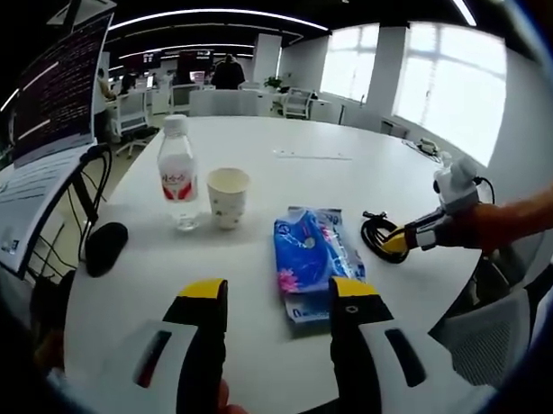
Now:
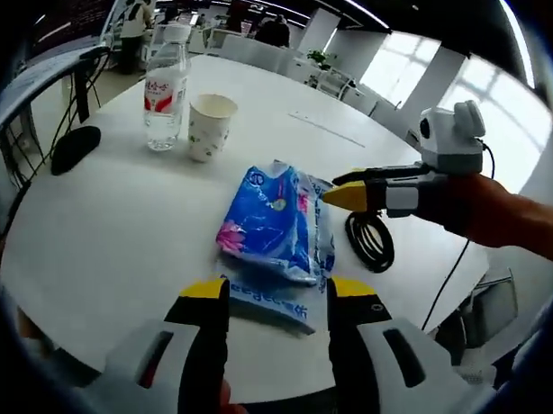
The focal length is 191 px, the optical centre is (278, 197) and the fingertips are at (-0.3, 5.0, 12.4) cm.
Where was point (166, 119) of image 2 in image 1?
[190, 203]
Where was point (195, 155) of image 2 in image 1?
[224, 225]
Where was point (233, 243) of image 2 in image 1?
[291, 284]
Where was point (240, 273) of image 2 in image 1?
[304, 303]
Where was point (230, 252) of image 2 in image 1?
[292, 291]
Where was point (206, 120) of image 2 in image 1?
[230, 196]
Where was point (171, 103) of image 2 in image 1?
[192, 189]
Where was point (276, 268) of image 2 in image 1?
[329, 289]
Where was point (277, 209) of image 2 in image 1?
[310, 246]
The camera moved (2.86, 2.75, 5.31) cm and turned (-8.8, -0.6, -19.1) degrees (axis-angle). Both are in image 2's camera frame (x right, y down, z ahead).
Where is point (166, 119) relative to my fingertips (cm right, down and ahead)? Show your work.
Match in image 1: (190, 203)
Lens distortion: too large to triangulate
Depth ≈ 19.5 cm
Right of the camera ≈ -14.1 cm
Down from the camera ≈ -9.8 cm
From the fingertips = (right, down, depth) - fingertips = (-14.1, -9.8, 19.5) - (-0.3, 5.0, 12.4) = (-13.8, -14.8, 7.1) cm
Between the fingers? no
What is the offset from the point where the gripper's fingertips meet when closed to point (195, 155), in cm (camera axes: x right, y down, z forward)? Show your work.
Match in image 1: (224, 225)
Lens distortion: too large to triangulate
Depth ≈ 23.5 cm
Right of the camera ≈ -11.1 cm
Down from the camera ≈ -5.6 cm
From the fingertips = (right, down, depth) - fingertips = (-11.1, -5.6, 23.5) - (-0.3, 5.0, 12.4) = (-10.8, -10.6, 11.1) cm
Between the fingers? no
